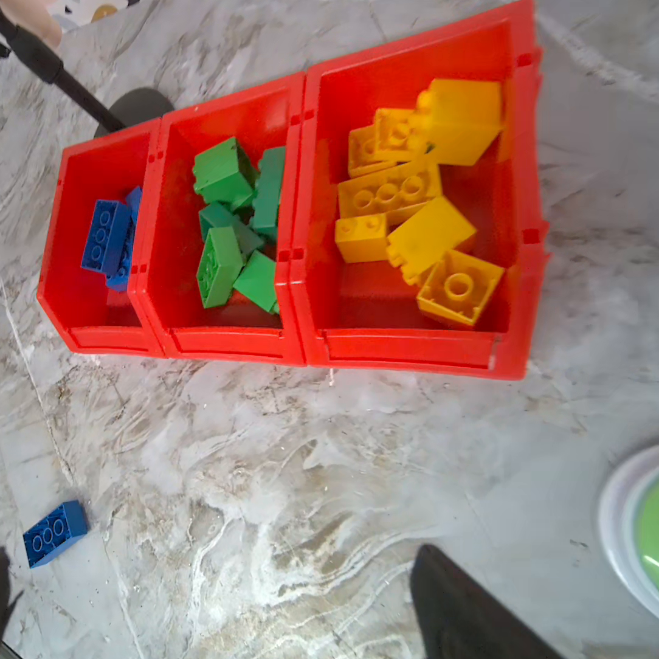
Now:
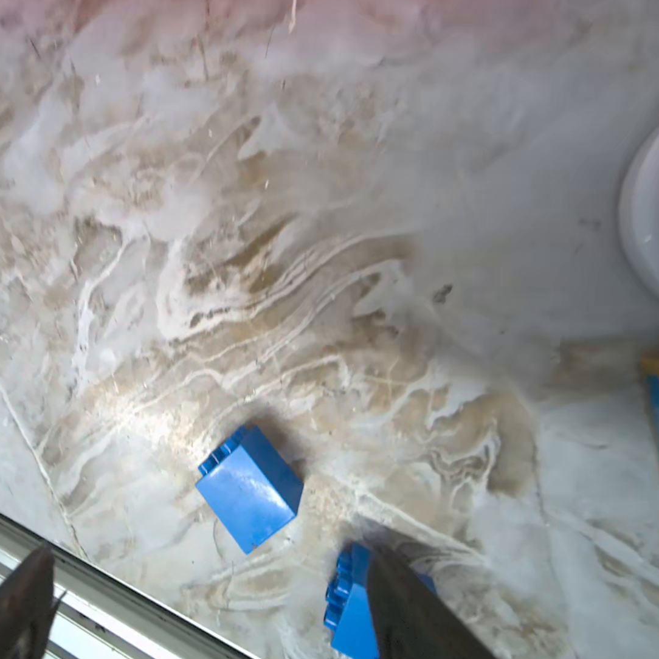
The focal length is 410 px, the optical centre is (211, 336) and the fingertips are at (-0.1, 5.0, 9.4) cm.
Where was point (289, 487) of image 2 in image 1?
out of view
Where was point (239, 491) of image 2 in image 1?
out of view
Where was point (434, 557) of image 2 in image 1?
out of view
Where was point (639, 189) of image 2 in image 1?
[602, 520]
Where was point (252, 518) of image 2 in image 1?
out of view
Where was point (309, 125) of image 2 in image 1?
[352, 449]
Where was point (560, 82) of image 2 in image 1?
[526, 436]
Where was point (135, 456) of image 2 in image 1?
out of view
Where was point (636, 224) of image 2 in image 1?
[606, 547]
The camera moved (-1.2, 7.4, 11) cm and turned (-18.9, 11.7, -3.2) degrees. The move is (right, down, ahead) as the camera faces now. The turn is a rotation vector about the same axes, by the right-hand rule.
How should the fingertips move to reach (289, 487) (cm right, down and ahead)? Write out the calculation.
In image 1: out of view, so can't triangulate
Depth ≈ 19.4 cm
Right of the camera ≈ 3.7 cm
Down from the camera ≈ 6.7 cm
Offset = (right, down, depth) − fingertips = (3.7, 6.7, 19.4) − (-0.1, 5.0, 9.4) = (3.8, 1.7, 10.0) cm
Is that point where the fingertips would close? no
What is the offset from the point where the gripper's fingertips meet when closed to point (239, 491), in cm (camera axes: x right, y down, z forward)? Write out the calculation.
In image 1: out of view, so can't triangulate
Depth ≈ 18.8 cm
Right of the camera ≈ 1.3 cm
Down from the camera ≈ 6.7 cm
Offset = (right, down, depth) − fingertips = (1.3, 6.7, 18.8) − (-0.1, 5.0, 9.4) = (1.4, 1.7, 9.4) cm
Is that point where the fingertips would close? no
